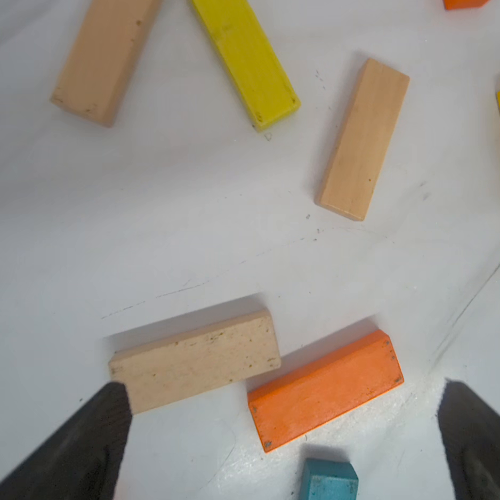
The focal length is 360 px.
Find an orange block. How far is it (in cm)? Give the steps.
Pixel: (348, 377)
Endpoints: (254, 424), (395, 356)
Size in pixels = √((395 - 254)² + (424 - 356)²) = 157 px
Physical size ≈ 8.8 cm
Distance = focal length · physical size / size in pixels = 360 · 8.8 / 157 = 20.2 cm
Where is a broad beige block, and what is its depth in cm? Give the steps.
Pixel: (188, 363)
Endpoints: (186, 333), (204, 391)
Size in pixels = √((204 - 186)² + (391 - 333)²) = 61 px
Physical size ≈ 3.1 cm
Distance = focal length · physical size / size in pixels = 360 · 3.1 / 61 = 18.3 cm
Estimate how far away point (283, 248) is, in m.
0.22
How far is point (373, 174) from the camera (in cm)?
21.3
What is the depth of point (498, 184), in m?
0.24
